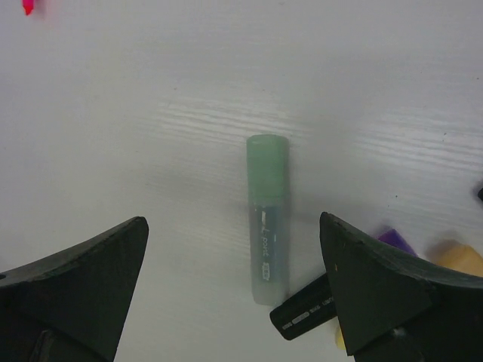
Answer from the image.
Query: Checking: how far is the pale green highlighter located at (268, 249) from my camera right now? (in cm) Return JSON.
Result: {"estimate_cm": 20.3}
Query: Where is the pale green highlighter located at (268, 249) left-right relative to the gripper fingers, and how far? (in cm) Return JSON. Positive means right.
Result: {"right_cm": 2.2}
Query: How distant is the green cap located at (266, 170) from the gripper fingertips? (in cm) Return JSON.
Result: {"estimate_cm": 5.8}
